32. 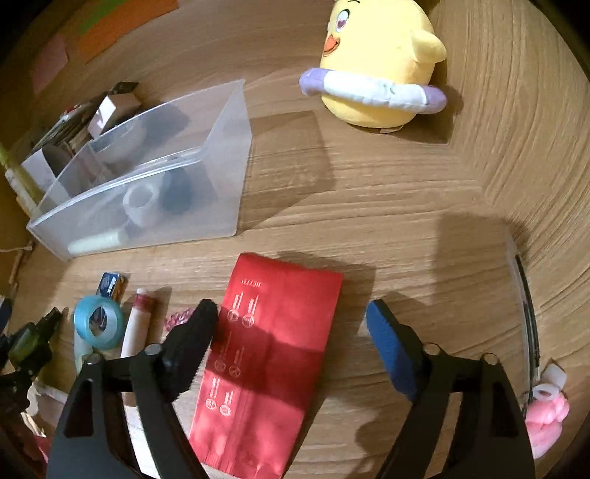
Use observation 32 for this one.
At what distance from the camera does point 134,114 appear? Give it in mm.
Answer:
~270 mm
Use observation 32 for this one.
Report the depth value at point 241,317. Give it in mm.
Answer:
~102 mm
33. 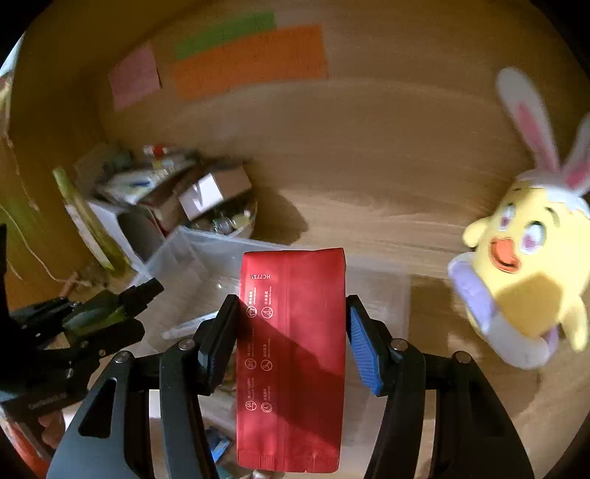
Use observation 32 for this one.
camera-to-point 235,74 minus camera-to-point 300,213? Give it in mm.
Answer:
~97 mm
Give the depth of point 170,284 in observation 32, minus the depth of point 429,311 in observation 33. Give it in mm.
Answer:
-69 mm
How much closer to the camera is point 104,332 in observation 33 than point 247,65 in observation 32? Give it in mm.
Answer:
151 mm
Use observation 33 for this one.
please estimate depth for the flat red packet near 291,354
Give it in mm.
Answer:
~98 mm
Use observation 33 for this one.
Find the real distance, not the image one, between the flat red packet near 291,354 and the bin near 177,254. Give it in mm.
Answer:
~214 mm
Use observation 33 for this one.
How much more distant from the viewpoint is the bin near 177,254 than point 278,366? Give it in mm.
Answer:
~159 mm
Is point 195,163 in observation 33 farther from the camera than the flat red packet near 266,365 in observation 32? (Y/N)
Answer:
Y
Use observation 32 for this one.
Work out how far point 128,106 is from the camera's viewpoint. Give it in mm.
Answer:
~242 mm
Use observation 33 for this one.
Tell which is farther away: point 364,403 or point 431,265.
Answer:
Point 431,265
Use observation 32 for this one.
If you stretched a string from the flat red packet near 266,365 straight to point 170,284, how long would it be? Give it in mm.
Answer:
~99 mm
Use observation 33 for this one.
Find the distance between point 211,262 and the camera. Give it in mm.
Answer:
~282 mm
